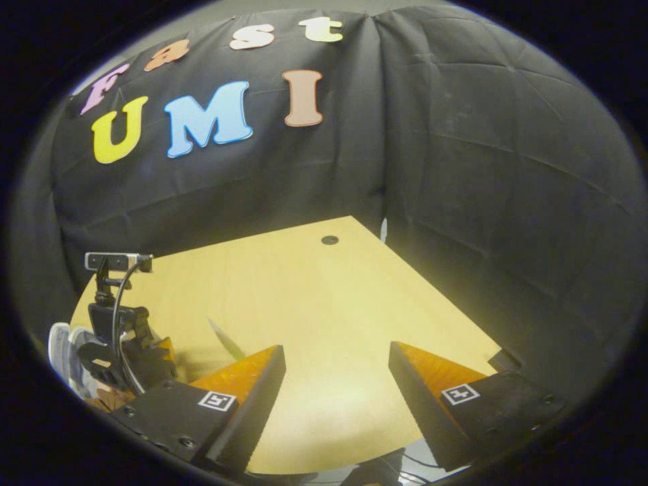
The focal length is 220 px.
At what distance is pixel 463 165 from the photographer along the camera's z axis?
0.602 m

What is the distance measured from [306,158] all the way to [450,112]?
2.024 ft

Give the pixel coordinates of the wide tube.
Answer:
[226, 339]

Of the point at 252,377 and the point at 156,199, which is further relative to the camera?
the point at 156,199

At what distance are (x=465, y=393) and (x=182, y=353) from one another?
17.38 inches

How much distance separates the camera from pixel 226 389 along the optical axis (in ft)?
0.256

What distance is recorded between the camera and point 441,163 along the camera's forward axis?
2.235 feet

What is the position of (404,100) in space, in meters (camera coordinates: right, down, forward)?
(0.347, -0.720, 0.717)

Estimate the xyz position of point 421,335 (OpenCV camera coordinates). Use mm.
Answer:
(172, 186, 323)

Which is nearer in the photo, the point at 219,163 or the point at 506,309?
the point at 506,309

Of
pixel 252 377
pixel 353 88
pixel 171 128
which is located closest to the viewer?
pixel 252 377

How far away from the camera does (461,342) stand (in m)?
0.291

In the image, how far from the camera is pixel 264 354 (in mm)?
129

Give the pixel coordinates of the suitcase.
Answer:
(62, 358)

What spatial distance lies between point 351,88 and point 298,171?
1.727 ft

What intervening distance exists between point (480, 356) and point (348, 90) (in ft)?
3.730

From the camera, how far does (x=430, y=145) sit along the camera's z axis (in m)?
0.695

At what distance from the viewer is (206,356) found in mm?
297

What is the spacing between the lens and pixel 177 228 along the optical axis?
2.476ft
